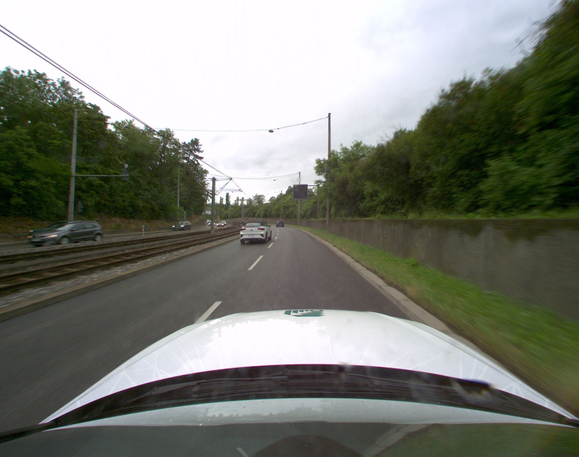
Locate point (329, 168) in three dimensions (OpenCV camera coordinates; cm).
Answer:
(378, -551, 2190)

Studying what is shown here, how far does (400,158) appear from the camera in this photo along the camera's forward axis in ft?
31.3

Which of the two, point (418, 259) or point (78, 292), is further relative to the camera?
point (418, 259)

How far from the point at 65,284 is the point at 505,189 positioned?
10412mm

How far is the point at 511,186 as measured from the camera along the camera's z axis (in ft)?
16.2

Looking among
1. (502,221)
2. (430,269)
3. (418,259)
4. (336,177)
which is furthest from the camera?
(336,177)

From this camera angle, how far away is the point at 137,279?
6.86 metres

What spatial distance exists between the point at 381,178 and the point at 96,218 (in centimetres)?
3146

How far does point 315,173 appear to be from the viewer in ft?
73.5

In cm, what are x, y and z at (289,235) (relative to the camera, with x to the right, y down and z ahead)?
(11, 68, 2322)

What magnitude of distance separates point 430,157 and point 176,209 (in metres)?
46.3

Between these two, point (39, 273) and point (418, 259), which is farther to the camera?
point (39, 273)

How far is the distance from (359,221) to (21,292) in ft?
39.5

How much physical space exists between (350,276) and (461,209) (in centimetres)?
450

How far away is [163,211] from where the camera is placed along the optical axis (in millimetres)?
41779

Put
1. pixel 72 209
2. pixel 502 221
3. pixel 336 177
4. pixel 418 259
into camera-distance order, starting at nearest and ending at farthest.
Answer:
pixel 502 221, pixel 418 259, pixel 336 177, pixel 72 209

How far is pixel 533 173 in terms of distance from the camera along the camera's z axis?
15.8ft

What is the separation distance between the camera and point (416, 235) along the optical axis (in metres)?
6.56

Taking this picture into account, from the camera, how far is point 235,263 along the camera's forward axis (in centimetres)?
884

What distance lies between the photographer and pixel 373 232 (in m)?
10.2

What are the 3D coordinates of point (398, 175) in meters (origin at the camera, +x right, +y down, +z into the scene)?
(4.35, -2.08, 9.24)

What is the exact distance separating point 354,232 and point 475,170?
7.08 meters

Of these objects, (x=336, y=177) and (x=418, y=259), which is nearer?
(x=418, y=259)
